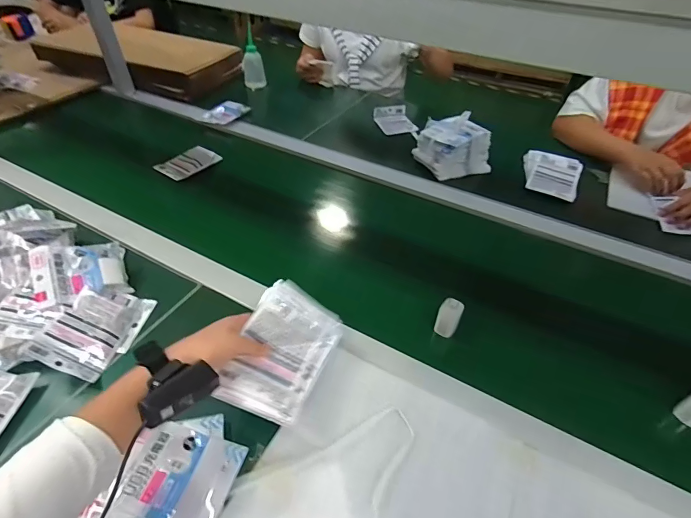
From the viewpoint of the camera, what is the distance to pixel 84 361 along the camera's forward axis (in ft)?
1.76

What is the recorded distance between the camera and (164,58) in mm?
1195

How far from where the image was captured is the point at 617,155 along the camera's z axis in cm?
93.7

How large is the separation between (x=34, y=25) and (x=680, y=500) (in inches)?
90.95

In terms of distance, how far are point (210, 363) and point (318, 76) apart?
3.652 feet

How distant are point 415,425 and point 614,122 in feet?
3.22

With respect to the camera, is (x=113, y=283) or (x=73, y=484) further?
(x=113, y=283)

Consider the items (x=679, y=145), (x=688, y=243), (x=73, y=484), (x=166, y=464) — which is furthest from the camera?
(x=679, y=145)

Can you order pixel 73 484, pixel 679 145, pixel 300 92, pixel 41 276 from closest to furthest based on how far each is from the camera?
pixel 73 484 → pixel 41 276 → pixel 679 145 → pixel 300 92

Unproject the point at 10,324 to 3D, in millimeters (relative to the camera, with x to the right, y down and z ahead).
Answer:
(-462, 90, 541)

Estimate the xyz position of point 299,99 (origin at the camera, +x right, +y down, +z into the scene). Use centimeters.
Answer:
(-15.5, -53.4, 131.3)

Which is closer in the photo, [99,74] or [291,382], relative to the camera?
[291,382]

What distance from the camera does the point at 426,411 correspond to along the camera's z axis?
1.657 ft

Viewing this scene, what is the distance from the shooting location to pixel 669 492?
0.42 metres

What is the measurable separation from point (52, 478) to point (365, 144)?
3.825 feet

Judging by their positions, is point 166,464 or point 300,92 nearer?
point 166,464

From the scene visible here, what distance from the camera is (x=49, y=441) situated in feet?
1.07

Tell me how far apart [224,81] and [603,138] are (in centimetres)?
108.5

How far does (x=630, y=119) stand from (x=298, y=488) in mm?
1134

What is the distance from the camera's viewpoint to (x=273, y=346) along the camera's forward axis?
49.8cm

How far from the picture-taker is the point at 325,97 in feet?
4.31

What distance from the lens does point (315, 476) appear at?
450mm

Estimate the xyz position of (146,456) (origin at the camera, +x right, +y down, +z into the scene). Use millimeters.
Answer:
(-226, 225, 447)
